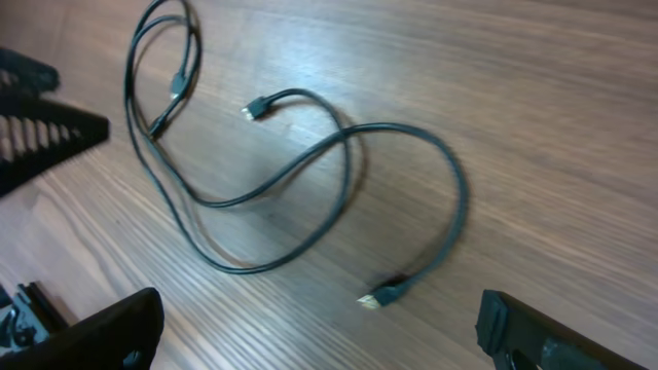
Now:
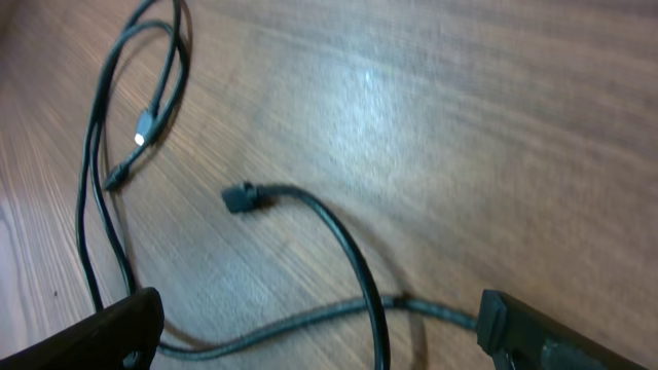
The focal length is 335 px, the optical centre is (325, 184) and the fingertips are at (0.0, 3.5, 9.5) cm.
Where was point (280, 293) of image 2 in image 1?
[289, 152]
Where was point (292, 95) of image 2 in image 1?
[279, 46]
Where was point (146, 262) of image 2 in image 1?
[195, 171]
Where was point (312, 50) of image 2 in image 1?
[286, 20]
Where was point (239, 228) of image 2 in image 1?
[258, 127]
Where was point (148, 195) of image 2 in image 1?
[186, 130]
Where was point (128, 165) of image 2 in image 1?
[165, 117]
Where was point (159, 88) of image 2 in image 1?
[184, 59]
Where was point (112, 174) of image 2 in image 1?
[153, 125]
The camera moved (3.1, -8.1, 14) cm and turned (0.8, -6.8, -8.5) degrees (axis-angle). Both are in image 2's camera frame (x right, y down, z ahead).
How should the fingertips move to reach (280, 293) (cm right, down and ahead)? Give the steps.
In image 1: (289, 152)
Lens distortion: small
Corrected for the turn = (289, 152) rotated by (-0.8, 6.8, 8.5) degrees = (334, 155)
Parallax in y = 155 - 293 = -138 px
Pixels from centre = 155 - 184 = -29 px
Depth = (focal length × move down - pixels from centre × move ahead) / parallax = (335 × (-8.1) - (-29) × 14) / (-138) = (-2713.5 - (-406)) / (-138) = -2307.5 / (-138) = 16.7 cm
Right of the camera = (x - centre x) × depth / focal length = (280 - 325) × 16.7 / 335 = -2.2 cm
Down from the camera = (y - centre y) × depth / focal length = (293 - 184) × 16.7 / 335 = 5.4 cm
From the fingertips = (right, down, depth) - fingertips = (-2.2, 5.4, 16.7) - (0.0, 3.5, 9.5) = (-2.2, 1.9, 7.2) cm
If I closed now, would that point be between the fingertips? no
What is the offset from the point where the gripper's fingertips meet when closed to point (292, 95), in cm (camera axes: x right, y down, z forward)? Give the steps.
In image 1: (279, 46)
Lens distortion: small
Corrected for the turn = (279, 46) rotated by (-0.8, 6.8, 8.5) degrees = (339, 50)
Parallax in x = 339 - 292 = 47 px
Pixels from centre = 339 - 325 = 14 px
Depth = (focal length × move right - pixels from centre × move ahead) / parallax = (335 × 3.1 - 14 × 14) / 47 = (1038.5 - 196) / 47 = 842.5 / 47 = 17.9 cm
Right of the camera = (x - centre x) × depth / focal length = (292 - 325) × 17.9 / 335 = -1.8 cm
Down from the camera = (y - centre y) × depth / focal length = (95 - 184) × 17.9 / 335 = -4.8 cm
From the fingertips = (right, down, depth) - fingertips = (-1.8, -4.8, 17.9) - (0.0, 3.5, 9.5) = (-1.8, -8.3, 8.4) cm
If I closed now, would that point be between the fingertips? no
